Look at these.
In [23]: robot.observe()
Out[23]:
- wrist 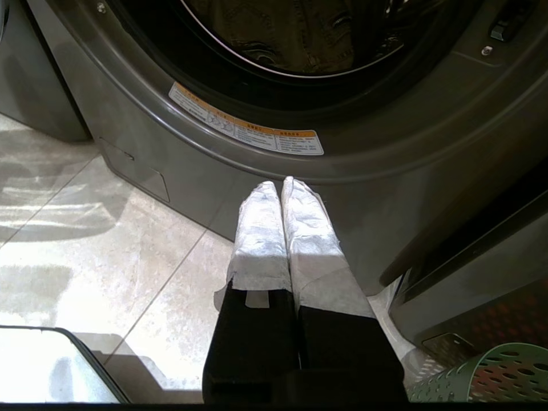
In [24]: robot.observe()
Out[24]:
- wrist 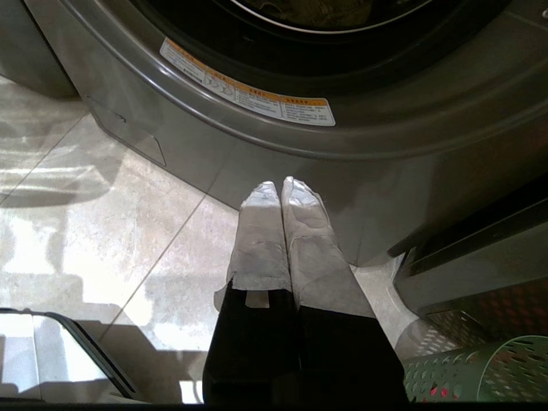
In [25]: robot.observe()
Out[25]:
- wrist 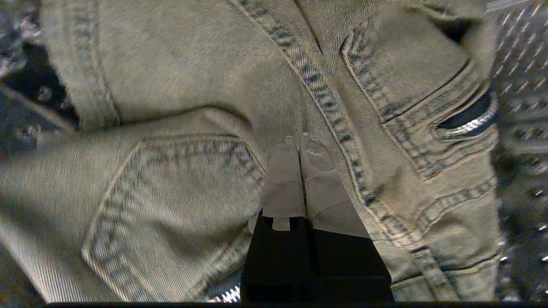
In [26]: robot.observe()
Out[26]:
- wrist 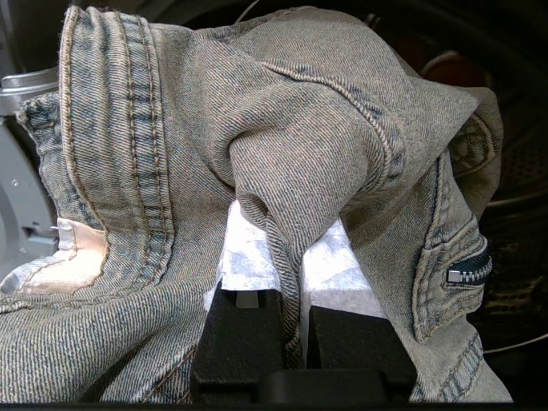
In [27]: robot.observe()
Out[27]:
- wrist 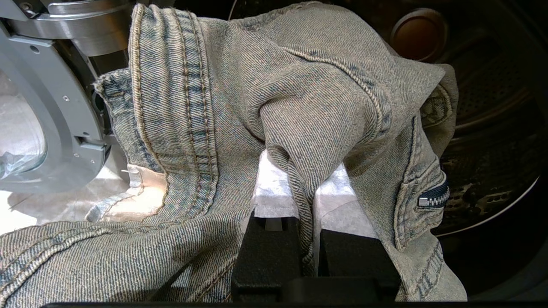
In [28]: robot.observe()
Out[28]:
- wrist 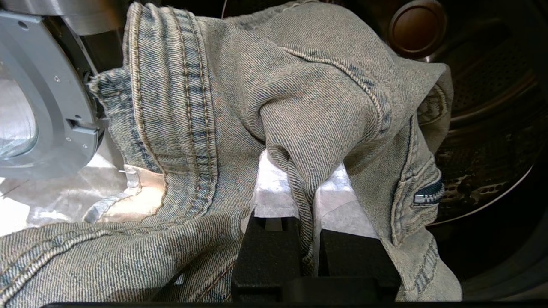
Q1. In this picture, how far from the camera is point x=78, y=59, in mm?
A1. 286mm

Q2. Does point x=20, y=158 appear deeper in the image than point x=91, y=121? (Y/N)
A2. Y

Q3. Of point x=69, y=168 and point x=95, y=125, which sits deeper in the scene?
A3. Point x=69, y=168

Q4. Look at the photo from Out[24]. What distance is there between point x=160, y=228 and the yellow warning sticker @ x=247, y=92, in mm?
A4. 390mm

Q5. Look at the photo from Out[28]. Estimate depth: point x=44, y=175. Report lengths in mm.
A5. 448mm

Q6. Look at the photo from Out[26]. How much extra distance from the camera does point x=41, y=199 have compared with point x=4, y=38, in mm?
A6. 73mm

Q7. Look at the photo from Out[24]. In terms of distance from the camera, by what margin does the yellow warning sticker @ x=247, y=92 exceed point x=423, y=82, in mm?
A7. 115mm

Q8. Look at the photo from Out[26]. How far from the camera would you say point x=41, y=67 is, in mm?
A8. 282mm

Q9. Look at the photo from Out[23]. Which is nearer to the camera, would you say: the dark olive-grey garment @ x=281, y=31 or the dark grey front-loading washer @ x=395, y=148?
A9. The dark grey front-loading washer

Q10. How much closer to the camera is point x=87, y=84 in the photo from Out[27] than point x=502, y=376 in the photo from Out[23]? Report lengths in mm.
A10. 201mm

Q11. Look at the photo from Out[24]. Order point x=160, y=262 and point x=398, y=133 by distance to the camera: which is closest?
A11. Point x=398, y=133

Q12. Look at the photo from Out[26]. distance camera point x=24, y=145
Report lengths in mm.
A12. 296mm

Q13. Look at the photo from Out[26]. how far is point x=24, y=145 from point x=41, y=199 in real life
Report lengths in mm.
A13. 58mm

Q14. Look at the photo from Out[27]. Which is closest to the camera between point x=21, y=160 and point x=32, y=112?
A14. Point x=32, y=112

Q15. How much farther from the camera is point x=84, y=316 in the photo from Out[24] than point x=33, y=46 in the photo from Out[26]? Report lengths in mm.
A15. 380mm

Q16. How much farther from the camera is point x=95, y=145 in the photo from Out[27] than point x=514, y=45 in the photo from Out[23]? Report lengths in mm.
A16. 73mm

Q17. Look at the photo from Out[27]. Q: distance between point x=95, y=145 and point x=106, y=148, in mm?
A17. 15mm

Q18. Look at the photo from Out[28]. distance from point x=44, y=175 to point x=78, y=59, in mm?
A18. 273mm

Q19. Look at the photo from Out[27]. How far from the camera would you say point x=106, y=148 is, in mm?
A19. 376mm

